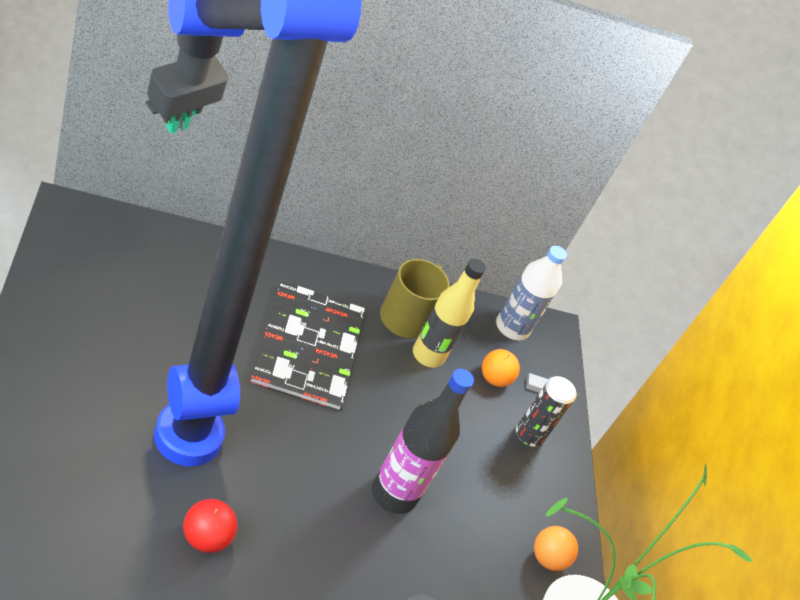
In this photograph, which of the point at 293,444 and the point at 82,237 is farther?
the point at 82,237

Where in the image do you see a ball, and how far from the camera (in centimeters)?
[556,548], 172.9 centimeters

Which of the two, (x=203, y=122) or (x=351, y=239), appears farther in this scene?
(x=351, y=239)

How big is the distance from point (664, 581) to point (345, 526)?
677mm

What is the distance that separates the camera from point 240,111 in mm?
2115

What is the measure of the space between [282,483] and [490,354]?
44.8 cm

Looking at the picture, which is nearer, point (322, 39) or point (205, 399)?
point (322, 39)

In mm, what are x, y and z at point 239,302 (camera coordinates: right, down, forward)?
(-205, 3, 1472)

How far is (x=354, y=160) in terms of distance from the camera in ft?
7.195

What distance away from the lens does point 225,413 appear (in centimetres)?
163.0

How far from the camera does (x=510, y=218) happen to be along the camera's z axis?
90.23 inches

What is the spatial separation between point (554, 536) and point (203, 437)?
54.7cm

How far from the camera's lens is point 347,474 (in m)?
1.769

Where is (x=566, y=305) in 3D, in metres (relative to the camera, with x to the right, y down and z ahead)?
(0.475, 0.016, 3.283)

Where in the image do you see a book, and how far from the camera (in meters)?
(309,346), 1.895 meters

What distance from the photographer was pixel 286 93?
1.246 meters

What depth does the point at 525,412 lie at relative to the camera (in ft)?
6.278

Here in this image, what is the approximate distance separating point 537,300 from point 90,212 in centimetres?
77.9

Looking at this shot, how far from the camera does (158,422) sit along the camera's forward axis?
1.684m
